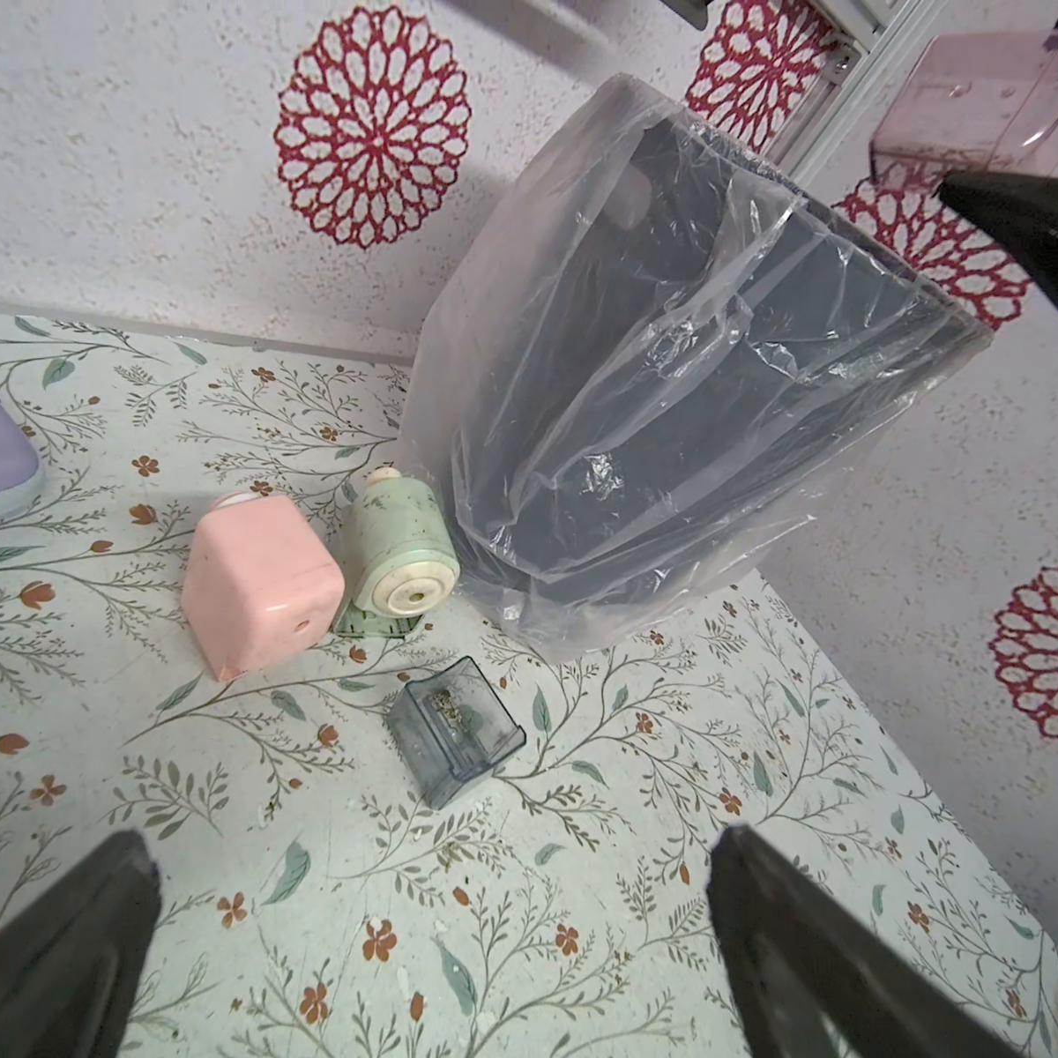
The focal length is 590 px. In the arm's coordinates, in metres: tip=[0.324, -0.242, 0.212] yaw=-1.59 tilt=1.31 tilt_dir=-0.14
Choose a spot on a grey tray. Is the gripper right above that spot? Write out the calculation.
Grey tray: pixel (454, 733)
Spot straight below the gripper: (226, 1047)
Offset right in the picture ≈ 0.093 m
Offset up in the picture ≈ 0.138 m
Picture right, in the arm's axes = (cos(yaw), sin(yaw)) = (cos(-1.59), sin(-1.59)) = (-0.019, -1.000)
Picture up, in the arm's axes = (-sin(yaw), cos(yaw)) = (1.000, -0.019)
Move = offset right · picture right + offset up · picture up = 0.093 · (-0.019, -1.000) + 0.138 · (1.000, -0.019) = (0.136, -0.096) m
New position = tip + move = (0.324, -0.242) + (0.136, -0.096) = (0.460, -0.338) m
Distance to move = √(0.136² + (-0.096)²) = 0.166 m
Lined up (within 0.02 m)? 0.166 ≥ 0.02, so no
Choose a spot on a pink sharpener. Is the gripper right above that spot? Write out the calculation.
Pink sharpener: pixel (259, 582)
Spot straight below the gripper: (226, 1047)
Offset right in the picture ≈ -0.037 m (as if seen from straight overhead; perspective puts the point's pixel right of the landing spot)
Offset up in the picture ≈ 0.143 m
Picture right, in the arm's axes = (cos(yaw), sin(yaw)) = (cos(-1.59), sin(-1.59)) = (-0.019, -1.000)
Picture up, in the arm's axes = (-sin(yaw), cos(yaw)) = (1.000, -0.019)
Move = offset right · picture right + offset up · picture up = -0.037 · (-0.019, -1.000) + 0.143 · (1.000, -0.019) = (0.144, 0.034) m
New position = tip + move = (0.324, -0.242) + (0.144, 0.034) = (0.468, -0.208) m
Distance to move = √(0.144² + 0.034²) = 0.148 m
Lined up (within 0.02 m)? 0.148 ≥ 0.02, so no
